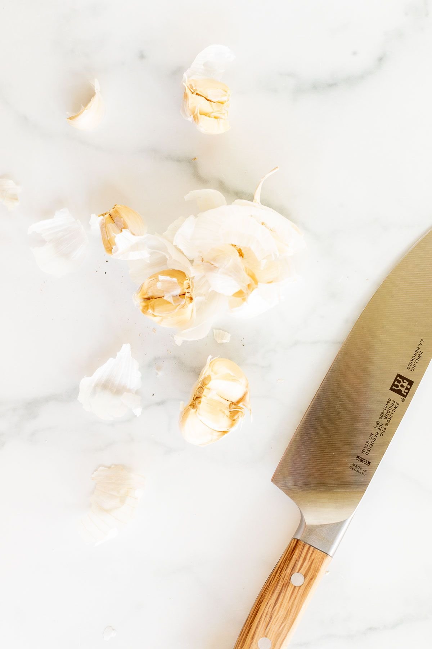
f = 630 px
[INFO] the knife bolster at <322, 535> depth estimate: 0.335 meters
